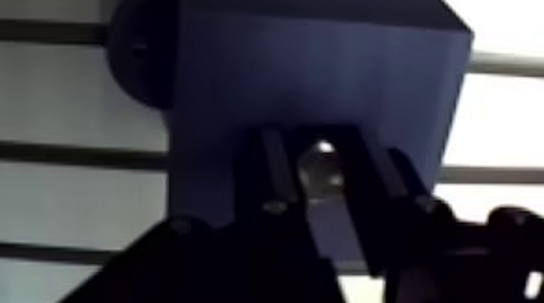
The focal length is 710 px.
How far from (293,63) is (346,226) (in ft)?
0.15

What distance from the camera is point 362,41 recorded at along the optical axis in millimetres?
172

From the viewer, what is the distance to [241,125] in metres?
0.18

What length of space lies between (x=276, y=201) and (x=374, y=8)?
0.214 feet

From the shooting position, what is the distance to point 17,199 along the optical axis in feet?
0.88

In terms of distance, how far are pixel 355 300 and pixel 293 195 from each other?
181mm

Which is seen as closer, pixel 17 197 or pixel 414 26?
pixel 414 26

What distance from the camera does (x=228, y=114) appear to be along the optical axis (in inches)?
6.97

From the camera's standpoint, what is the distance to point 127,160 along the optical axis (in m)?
0.27

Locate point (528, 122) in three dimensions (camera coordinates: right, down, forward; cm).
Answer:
(10.4, -1.0, 27.4)

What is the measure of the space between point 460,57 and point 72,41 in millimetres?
134

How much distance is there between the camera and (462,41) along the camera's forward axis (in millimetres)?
175

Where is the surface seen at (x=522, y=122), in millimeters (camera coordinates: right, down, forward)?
(102, -10, 273)

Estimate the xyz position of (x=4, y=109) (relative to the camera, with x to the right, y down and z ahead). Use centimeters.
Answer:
(-9.8, -1.5, 24.5)

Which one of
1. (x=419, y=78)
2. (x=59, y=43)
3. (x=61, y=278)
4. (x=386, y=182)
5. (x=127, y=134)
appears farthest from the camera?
(x=61, y=278)

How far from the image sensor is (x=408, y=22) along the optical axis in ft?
0.58

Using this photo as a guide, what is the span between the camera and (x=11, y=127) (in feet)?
0.82

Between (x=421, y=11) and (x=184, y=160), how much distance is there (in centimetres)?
7.4

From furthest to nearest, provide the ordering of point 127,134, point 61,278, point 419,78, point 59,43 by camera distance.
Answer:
1. point 61,278
2. point 127,134
3. point 59,43
4. point 419,78

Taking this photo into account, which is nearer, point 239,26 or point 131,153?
point 239,26

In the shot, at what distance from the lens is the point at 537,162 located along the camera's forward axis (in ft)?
0.94
